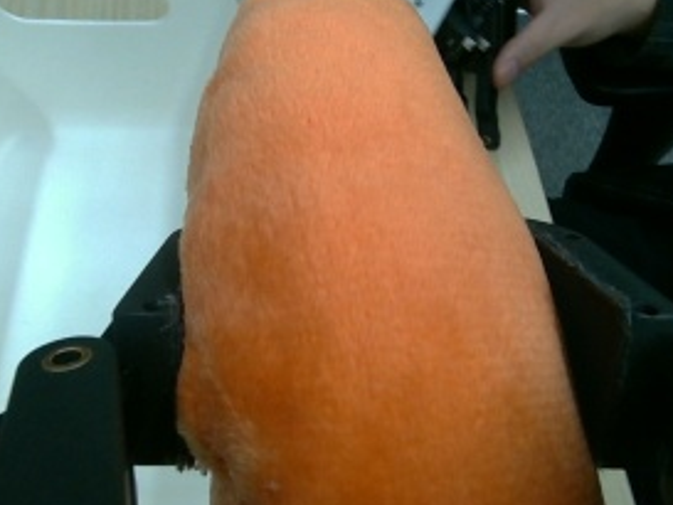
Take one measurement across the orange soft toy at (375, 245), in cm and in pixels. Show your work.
True span ≈ 5.0 cm
Edges: (183, 245), (531, 245)
Span in pixels = 531 - 183 = 348 px
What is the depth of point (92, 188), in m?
0.326
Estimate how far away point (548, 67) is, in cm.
133.7
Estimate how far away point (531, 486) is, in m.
0.060
